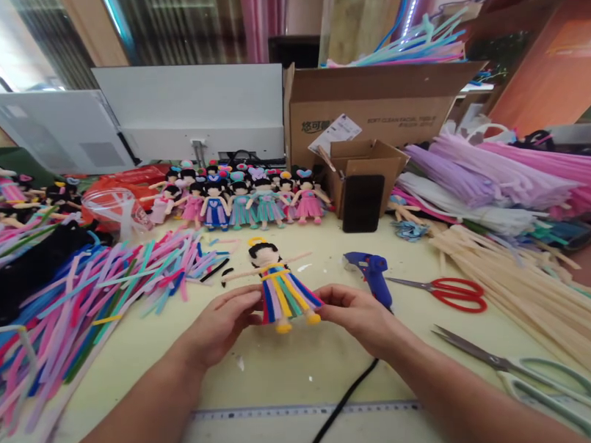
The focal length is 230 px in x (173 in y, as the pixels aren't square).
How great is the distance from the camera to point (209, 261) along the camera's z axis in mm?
443

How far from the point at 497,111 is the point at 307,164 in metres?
0.59

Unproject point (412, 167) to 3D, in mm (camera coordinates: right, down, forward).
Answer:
(284, -173, 593)

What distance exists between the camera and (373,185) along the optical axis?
515 millimetres

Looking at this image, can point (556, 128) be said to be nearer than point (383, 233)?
No

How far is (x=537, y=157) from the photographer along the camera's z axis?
1.522 feet

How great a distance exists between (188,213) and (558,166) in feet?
2.38

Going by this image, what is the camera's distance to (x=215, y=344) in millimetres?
227

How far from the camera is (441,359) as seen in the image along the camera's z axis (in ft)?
0.71

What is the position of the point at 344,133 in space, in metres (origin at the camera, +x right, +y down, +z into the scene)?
(0.125, -0.300, 0.628)

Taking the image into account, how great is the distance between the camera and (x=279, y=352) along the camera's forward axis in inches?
11.28

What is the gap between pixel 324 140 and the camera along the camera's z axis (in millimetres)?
638

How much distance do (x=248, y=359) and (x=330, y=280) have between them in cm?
20.1

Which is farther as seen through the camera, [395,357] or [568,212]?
[568,212]

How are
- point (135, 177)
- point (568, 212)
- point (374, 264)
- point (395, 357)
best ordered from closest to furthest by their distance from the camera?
point (395, 357) → point (374, 264) → point (568, 212) → point (135, 177)

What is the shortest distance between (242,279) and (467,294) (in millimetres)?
378

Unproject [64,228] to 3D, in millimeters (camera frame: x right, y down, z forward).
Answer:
(-405, 16, 385)

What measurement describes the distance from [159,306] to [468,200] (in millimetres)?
584

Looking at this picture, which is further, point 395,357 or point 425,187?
point 425,187

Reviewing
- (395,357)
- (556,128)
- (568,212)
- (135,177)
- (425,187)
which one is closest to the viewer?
(395,357)

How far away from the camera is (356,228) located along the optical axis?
0.54 meters

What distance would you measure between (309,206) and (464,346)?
0.42m

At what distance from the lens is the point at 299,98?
1.857 ft
